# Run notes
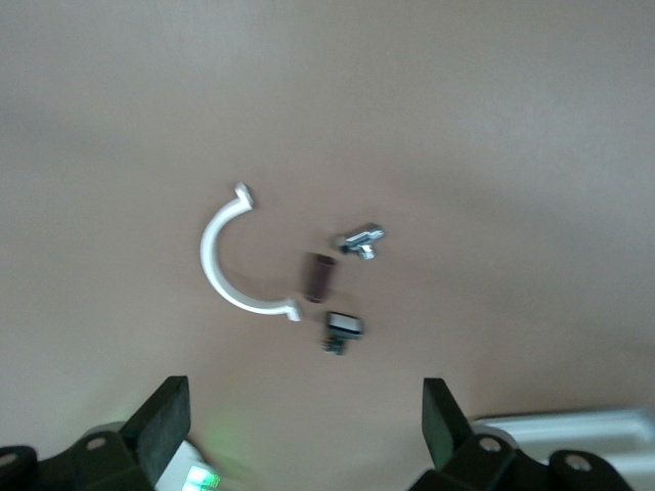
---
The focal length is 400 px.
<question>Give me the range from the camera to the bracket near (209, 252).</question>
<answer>52.1 centimetres</answer>
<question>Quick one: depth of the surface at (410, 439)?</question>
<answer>66.7 centimetres</answer>
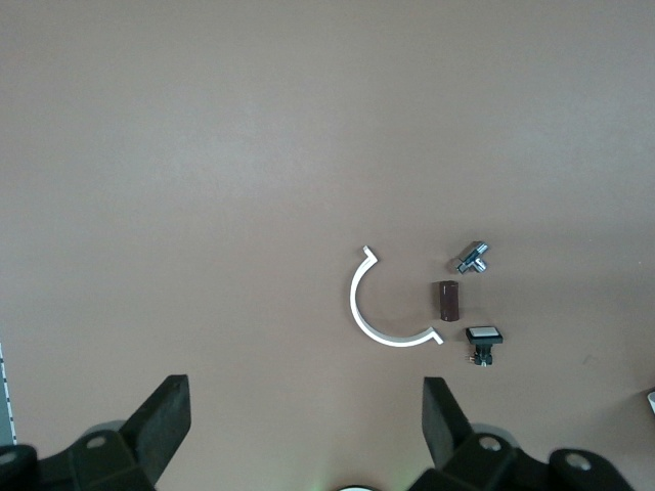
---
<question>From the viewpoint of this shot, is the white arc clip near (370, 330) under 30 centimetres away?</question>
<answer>No</answer>
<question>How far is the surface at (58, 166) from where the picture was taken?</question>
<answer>66.0 centimetres</answer>
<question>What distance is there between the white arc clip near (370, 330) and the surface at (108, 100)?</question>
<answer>56.6 centimetres</answer>
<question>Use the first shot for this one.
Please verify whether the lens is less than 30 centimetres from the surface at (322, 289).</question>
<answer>No</answer>
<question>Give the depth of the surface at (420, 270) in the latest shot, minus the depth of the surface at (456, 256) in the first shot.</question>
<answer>10.3 centimetres</answer>
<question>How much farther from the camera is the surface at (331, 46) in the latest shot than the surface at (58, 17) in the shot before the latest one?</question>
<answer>16.7 centimetres</answer>
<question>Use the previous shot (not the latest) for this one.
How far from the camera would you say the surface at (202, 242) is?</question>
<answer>53.4 centimetres</answer>
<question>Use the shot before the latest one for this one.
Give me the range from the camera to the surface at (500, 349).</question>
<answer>60.0 centimetres</answer>
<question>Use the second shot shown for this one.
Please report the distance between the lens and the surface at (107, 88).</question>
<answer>63.4 centimetres</answer>
